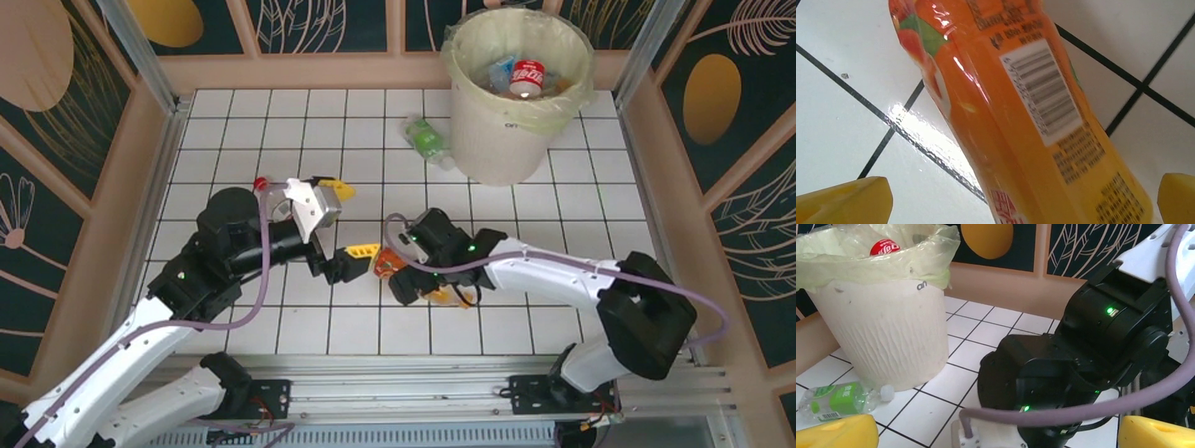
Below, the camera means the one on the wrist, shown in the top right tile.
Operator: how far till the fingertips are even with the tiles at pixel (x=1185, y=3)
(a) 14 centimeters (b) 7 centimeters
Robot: b
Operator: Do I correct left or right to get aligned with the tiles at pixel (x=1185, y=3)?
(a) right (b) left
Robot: a
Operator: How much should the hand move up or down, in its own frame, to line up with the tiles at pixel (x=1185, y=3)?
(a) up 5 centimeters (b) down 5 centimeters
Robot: a
